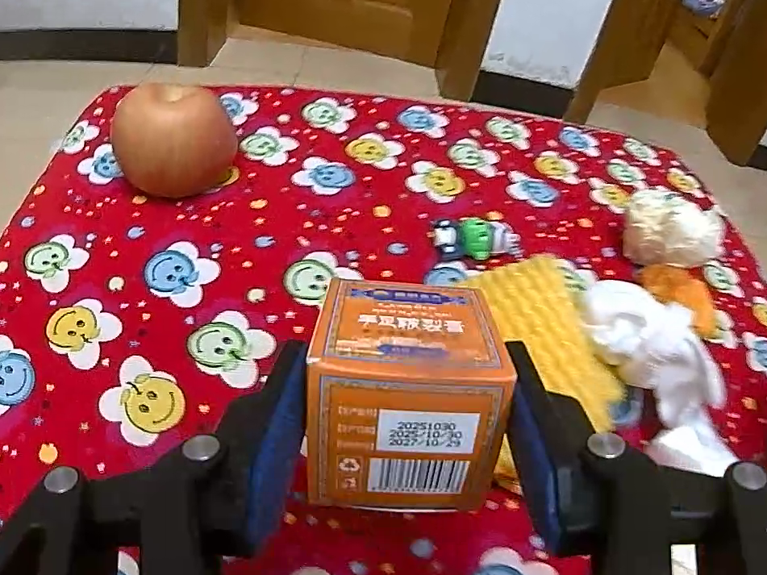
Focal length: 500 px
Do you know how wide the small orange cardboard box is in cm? 4.0
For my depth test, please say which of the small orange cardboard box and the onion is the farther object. onion
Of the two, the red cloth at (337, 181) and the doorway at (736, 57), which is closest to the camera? red cloth
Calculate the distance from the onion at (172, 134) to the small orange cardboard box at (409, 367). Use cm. 21.1
